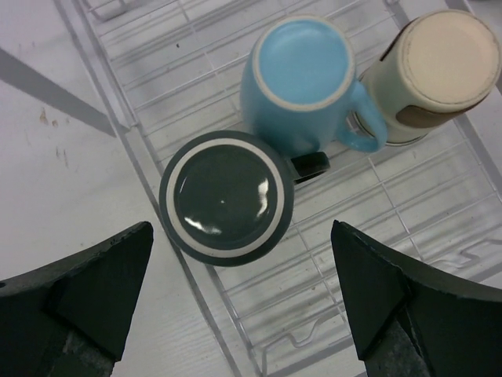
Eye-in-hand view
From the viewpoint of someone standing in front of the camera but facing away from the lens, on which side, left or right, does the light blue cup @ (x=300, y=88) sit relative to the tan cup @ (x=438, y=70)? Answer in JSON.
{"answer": "left"}

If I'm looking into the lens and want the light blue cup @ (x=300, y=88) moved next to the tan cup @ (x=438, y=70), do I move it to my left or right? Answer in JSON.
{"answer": "left"}

